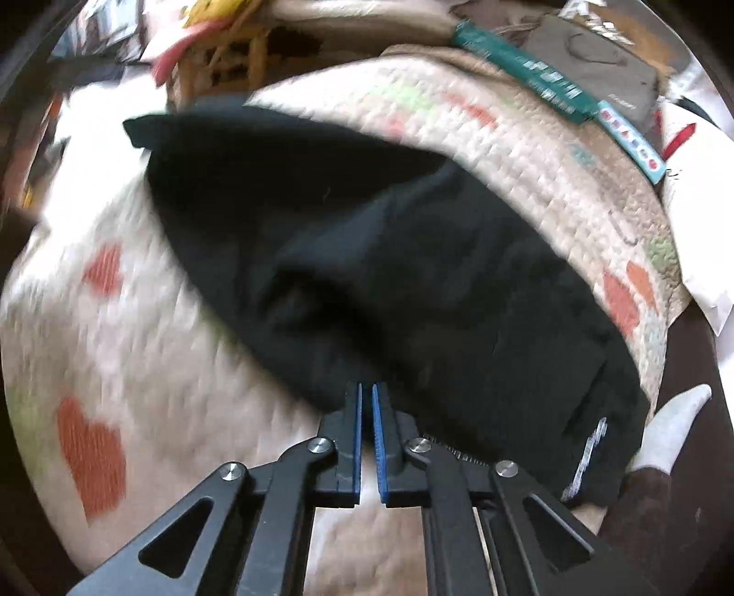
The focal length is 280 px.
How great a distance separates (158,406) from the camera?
12.3 cm

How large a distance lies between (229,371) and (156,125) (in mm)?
233

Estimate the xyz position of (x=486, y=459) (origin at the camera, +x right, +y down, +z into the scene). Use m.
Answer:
(0.078, 0.090, 0.147)

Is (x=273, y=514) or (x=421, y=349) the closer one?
(x=273, y=514)

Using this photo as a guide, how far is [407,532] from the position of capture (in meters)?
0.125

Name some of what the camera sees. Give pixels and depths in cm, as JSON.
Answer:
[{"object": "quilted bed cover", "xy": [138, 321], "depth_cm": 13.6}, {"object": "black pants", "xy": [390, 257], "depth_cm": 16.3}]

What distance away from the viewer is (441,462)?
6.7 cm

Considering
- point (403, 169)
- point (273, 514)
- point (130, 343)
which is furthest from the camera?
point (403, 169)

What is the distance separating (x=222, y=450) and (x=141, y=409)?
2.24 inches

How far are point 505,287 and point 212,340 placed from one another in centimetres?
18.7

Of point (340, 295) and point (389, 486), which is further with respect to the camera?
point (340, 295)

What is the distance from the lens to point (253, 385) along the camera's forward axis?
14.0cm

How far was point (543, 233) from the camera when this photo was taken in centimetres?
24.5

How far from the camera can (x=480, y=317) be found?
0.167 metres

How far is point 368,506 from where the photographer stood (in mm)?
128

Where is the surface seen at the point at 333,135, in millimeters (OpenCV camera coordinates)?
(-23, -145, 191)

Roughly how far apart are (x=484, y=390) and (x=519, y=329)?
0.166ft

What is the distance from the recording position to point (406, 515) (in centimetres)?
12.9
